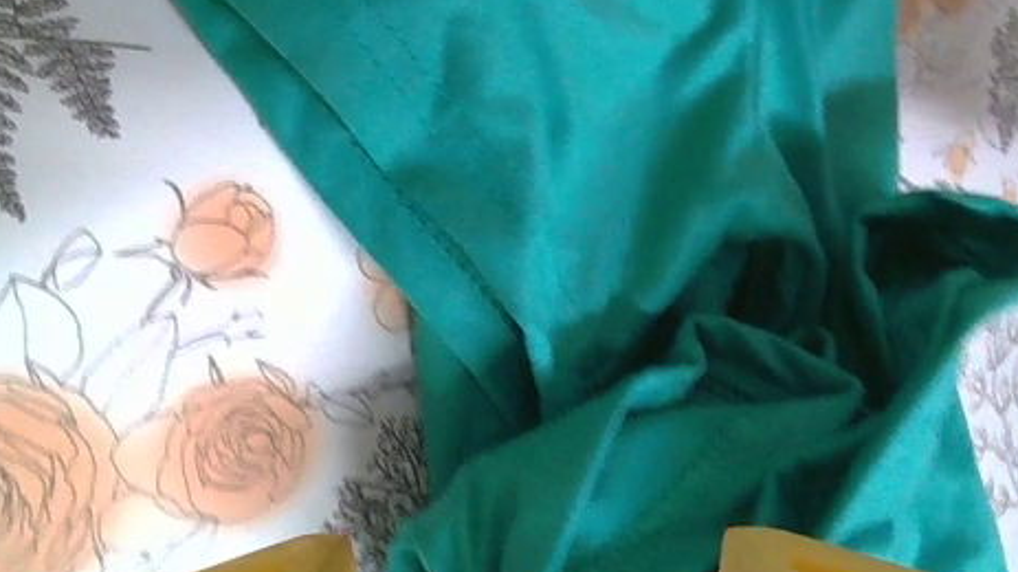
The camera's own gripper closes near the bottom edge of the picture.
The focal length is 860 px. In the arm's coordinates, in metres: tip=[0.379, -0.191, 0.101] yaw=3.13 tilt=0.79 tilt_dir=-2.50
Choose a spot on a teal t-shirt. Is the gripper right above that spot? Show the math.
Teal t-shirt: at (605, 454)
Spot straight below the gripper: (257, 441)
Offset right in the image ≈ 0.050 m
Offset up in the image ≈ -0.003 m
Image right, in the arm's axes = (cos(yaw), sin(yaw)) = (cos(3.13), sin(3.13)) = (-1.000, 0.012)
Image up, in the arm's axes = (-sin(yaw), cos(yaw)) = (-0.012, -1.000)
Move = offset right × image right + offset up × image up = 0.050 × (-1.000, 0.012) + (-0.003) × (-0.012, -1.000) = (-0.050, 0.004) m
New position = tip + move = (0.379, -0.191) + (-0.050, 0.004) = (0.329, -0.187) m
Distance to move = √((-0.050)² + 0.004²) = 0.050 m
Lined up (within 0.02 m)? 0.050 ≥ 0.02, so no
